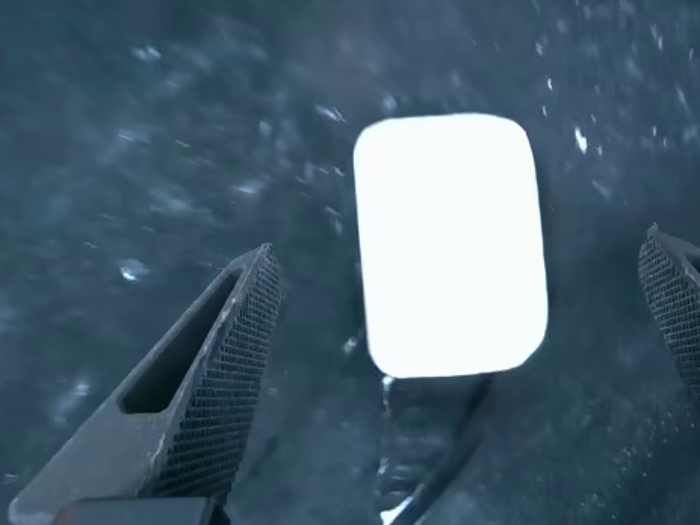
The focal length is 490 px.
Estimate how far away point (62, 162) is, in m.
0.165
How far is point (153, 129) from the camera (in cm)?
17.0
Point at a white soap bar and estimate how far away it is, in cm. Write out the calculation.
Pixel: (451, 239)
Edge pixels: (441, 117), (461, 375)
Apparent size = √((461 − 441)² + (375 − 117)²) = 259 px
True size ≈ 8.7 cm
Depth = focal length × true size ÷ apparent size = 490 × 8.7 ÷ 259 = 16.5 cm
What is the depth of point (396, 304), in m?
0.158
